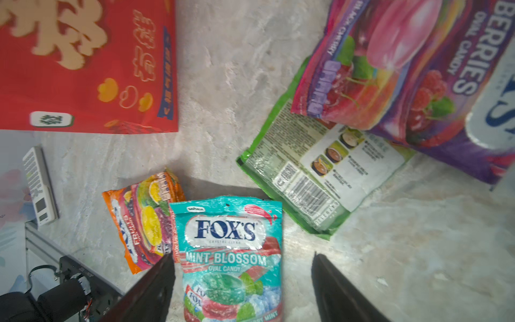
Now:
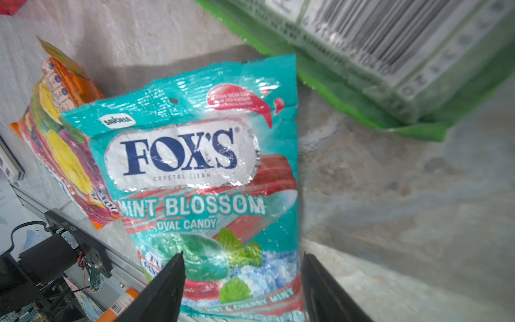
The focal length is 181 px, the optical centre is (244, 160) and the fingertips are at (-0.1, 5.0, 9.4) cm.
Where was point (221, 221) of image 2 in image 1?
[243, 268]
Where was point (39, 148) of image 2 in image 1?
[130, 213]
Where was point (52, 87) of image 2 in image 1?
[160, 186]
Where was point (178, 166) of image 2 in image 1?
[223, 236]
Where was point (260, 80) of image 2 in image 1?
[268, 206]
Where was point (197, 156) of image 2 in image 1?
[234, 232]
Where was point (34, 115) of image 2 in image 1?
[139, 195]
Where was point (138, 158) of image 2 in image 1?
[203, 230]
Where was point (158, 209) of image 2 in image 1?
[210, 258]
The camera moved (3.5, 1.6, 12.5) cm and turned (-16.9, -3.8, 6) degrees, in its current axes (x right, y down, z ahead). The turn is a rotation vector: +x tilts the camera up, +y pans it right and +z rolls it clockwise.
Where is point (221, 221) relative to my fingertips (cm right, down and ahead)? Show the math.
In image 1: (243, 268)
Lens distortion: small
Corrected for the turn = (243, 268) rotated by (16.9, 3.8, -6) degrees = (262, 204)
Shift in x = 262 - 221 = 41 px
Pixels from centre = 262 - 244 = 18 px
Depth = (focal length × move right - pixels from centre × move ahead) / shift = (181 × 3.5 - 18 × 12.5) / 41 = (633.5 - 225) / 41 = 408.5 / 41 = 10.0 cm
Right of the camera ≈ -1.3 cm
Down from the camera ≈ 3.1 cm
From the fingertips = (right, down, depth) - fingertips = (-1.3, 3.1, 10.0) - (-0.1, 5.0, 9.4) = (-1.2, -1.9, 0.6) cm
Would closing now pinch that exact spot? maybe
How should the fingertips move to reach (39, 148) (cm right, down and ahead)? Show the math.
In image 1: (130, 213)
Lens distortion: small
Corrected for the turn = (130, 213) rotated by (16.9, 3.8, -6) degrees = (154, 167)
Shift in x = 154 - 39 = 115 px
Pixels from centre = 154 - 244 = -90 px
Depth = (focal length × move right - pixels from centre × move ahead) / shift = (181 × 3.5 - (-90) × 12.5) / 115 = (633.5 - (-1125)) / 115 = 1758.5 / 115 = 15.3 cm
Right of the camera = (x - centre x) × depth / focal length = (39 - 244) × 15.3 / 181 = -17.3 cm
Down from the camera = (y - centre y) × depth / focal length = (148 - 160) × 15.3 / 181 = -1.0 cm
From the fingertips = (right, down, depth) - fingertips = (-17.3, -1.0, 15.3) - (-0.1, 5.0, 9.4) = (-17.2, -6.0, 5.9) cm
Would closing now pinch that exact spot? no
